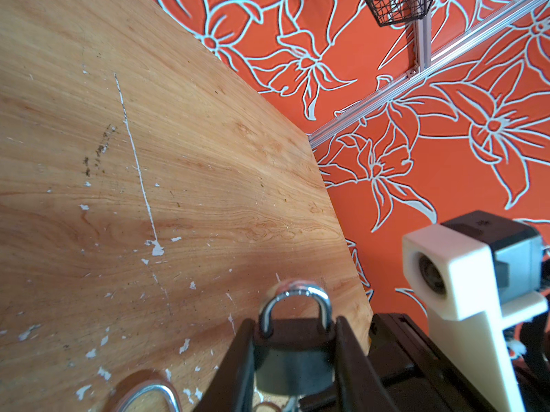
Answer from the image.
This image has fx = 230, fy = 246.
So how much further back is the spot at (251,104) than the small dark padlock at (293,345), then? Tell me briefly.
Answer:
Roughly 420 millimetres farther from the camera.
Check if the spot at (335,228) is closer to camera than the spot at (377,316).
Answer:
no
Looking at this photo, what's the depth of the spot at (298,166)? Tell me briefly.
Answer:
Close to 577 millimetres.
Guess how far the spot at (191,359) is from the lens. Tell me briefly.
Answer:
Close to 194 millimetres.
What depth would a depth sensor at the camera report for the spot at (358,185)? Tell me briefly.
Answer:
Roughly 733 millimetres from the viewpoint.
What is the distance between the camera and the spot at (201,39)? Tell me briefly.
Answer:
About 446 millimetres from the camera.
